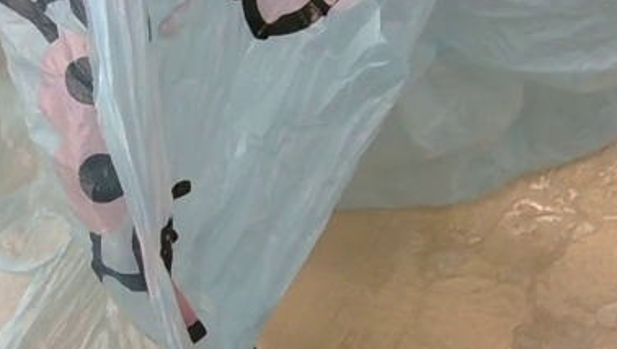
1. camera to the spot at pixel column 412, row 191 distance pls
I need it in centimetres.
Estimated at 24.8 cm.
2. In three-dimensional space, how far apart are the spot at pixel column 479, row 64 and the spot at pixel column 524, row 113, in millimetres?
Looks like 22 mm.
